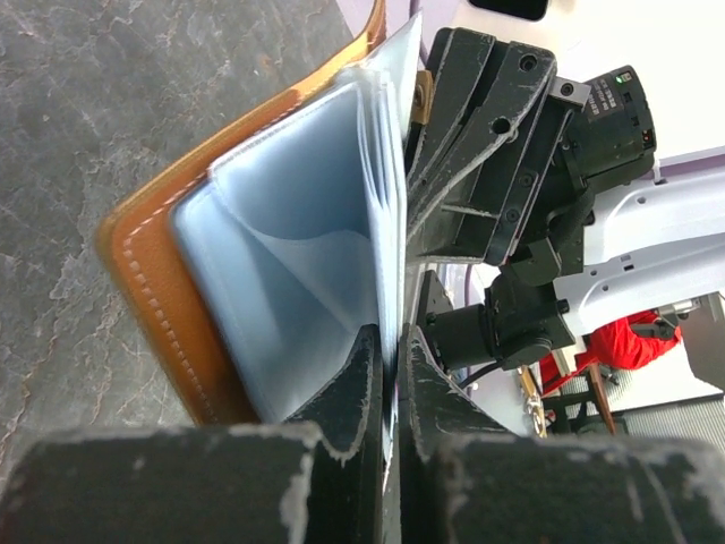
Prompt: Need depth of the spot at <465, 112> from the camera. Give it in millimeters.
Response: Its depth is about 216 mm.

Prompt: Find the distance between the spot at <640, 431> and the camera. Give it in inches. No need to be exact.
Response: I'd say 149 in.

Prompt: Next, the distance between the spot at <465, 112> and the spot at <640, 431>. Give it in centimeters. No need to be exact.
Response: The distance is about 442 cm.

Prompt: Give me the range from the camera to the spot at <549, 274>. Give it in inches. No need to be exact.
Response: Its depth is about 14 in.

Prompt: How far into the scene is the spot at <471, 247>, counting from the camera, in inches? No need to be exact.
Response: That's 9 in.

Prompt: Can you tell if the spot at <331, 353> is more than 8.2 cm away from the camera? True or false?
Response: true

